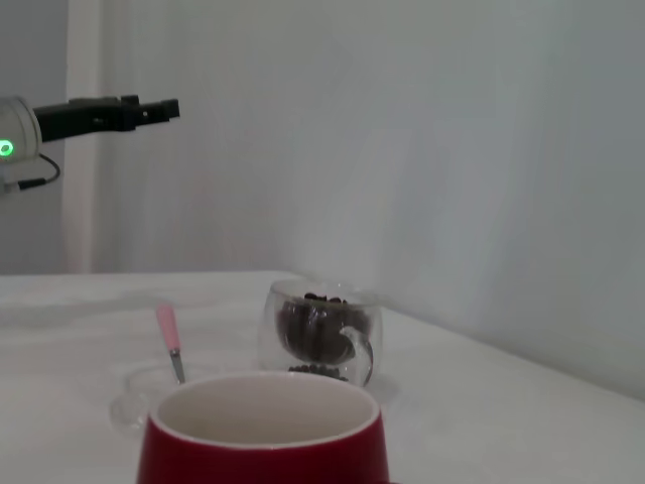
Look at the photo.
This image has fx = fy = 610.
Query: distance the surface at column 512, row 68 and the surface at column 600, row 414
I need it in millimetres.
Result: 358 millimetres
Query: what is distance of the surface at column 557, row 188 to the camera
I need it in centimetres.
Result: 62.2 centimetres
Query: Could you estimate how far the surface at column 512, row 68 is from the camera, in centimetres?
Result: 65.3 centimetres
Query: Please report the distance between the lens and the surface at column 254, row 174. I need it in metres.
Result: 1.014 metres
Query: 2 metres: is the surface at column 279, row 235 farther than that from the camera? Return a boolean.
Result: False
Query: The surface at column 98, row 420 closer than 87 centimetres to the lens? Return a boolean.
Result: True
